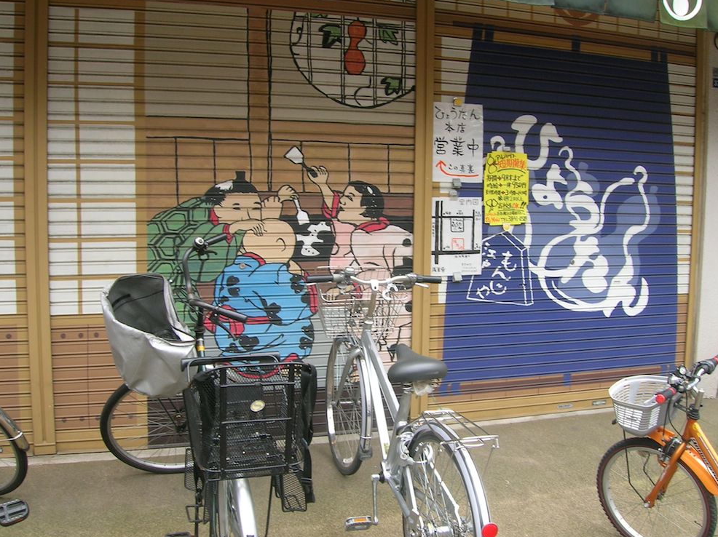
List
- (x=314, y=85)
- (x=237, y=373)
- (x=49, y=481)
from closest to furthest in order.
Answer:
(x=237, y=373), (x=49, y=481), (x=314, y=85)

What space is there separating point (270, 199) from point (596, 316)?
3116mm

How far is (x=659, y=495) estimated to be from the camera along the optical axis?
9.48 ft

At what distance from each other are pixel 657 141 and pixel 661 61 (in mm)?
724

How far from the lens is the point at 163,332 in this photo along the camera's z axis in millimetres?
3139

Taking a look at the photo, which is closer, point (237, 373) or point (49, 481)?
point (237, 373)

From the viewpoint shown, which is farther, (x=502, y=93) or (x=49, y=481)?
(x=502, y=93)

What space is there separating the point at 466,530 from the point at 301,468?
27.2 inches

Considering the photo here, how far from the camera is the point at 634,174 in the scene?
5.09 m

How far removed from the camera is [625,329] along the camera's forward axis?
5147 mm

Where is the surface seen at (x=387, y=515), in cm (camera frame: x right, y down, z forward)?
(17, 147, 329)

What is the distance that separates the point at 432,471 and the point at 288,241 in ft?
7.63

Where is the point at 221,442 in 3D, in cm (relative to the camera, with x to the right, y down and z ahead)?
(-50, 63, 201)

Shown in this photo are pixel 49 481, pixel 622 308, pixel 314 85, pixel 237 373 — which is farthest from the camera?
pixel 622 308

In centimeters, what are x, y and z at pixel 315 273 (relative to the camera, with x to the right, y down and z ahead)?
(-33, 4, 425)

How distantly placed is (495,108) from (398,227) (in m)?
1.32

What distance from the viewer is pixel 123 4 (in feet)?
12.8

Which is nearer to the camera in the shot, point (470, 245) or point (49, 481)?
point (49, 481)

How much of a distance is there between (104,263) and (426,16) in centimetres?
307

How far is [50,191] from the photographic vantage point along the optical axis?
3849mm

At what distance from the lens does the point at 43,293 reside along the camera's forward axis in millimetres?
3830

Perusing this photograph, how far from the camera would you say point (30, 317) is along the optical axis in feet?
12.5

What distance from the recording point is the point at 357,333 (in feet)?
11.2
